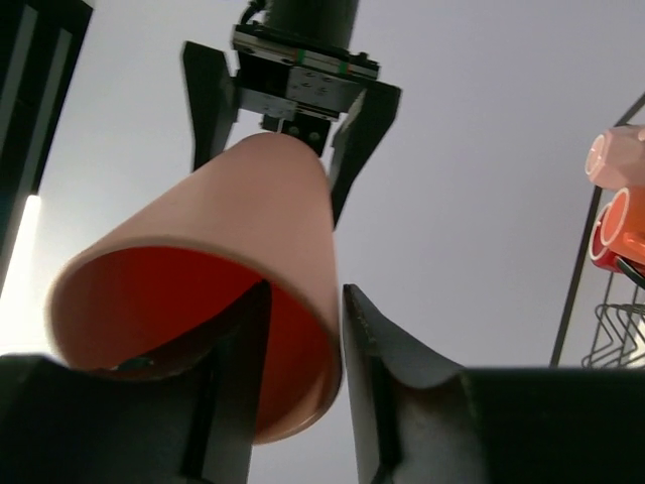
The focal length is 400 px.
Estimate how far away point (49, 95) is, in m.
1.78
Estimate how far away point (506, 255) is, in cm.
60.8
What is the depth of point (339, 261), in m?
0.69
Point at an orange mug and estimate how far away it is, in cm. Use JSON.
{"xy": [623, 224], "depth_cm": 34.5}
